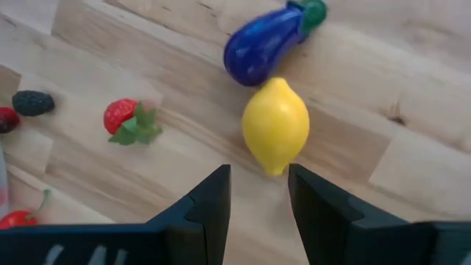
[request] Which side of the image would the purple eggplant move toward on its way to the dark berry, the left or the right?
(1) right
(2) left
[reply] (2) left
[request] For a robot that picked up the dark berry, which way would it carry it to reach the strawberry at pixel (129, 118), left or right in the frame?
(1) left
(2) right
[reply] (2) right
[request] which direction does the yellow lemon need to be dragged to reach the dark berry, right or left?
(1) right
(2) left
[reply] (2) left
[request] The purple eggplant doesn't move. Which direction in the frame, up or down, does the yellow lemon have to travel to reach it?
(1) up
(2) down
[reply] (1) up
